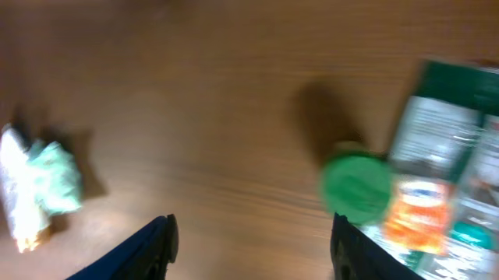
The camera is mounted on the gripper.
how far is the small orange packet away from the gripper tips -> 257 mm, roughly.
